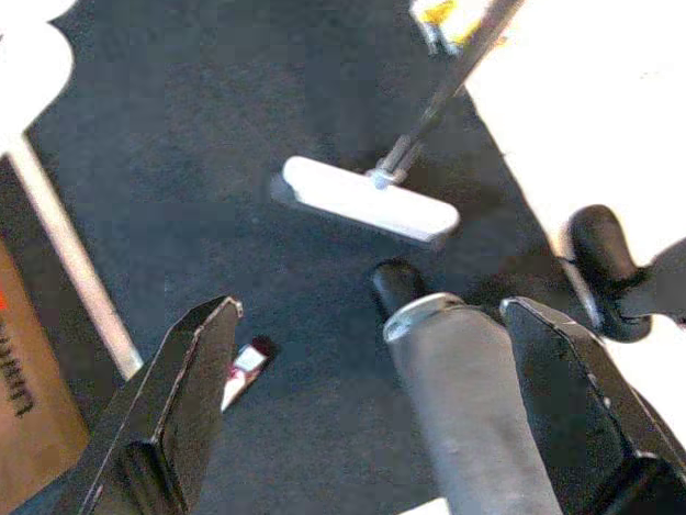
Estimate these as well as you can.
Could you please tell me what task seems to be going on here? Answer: Possibly sweeping the floor
Tell me the distance from the viewpoint to the point at (313, 321). A rough figure will do. Answer: 647 millimeters
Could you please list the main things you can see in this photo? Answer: Broom, cardboard box, person's leg and shoes, gripper jaws, small red-and-white item, dark floor
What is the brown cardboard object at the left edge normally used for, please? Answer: Storing or shipping items
Straight-line distance, the point at (391, 46) to the sweeper near (361, 200)? A rough figure will do. Answer: 243 millimeters
Quick sanity check: the sweeper near (361, 200) more than 300 millimeters out from the camera? (yes/no) Answer: Yes
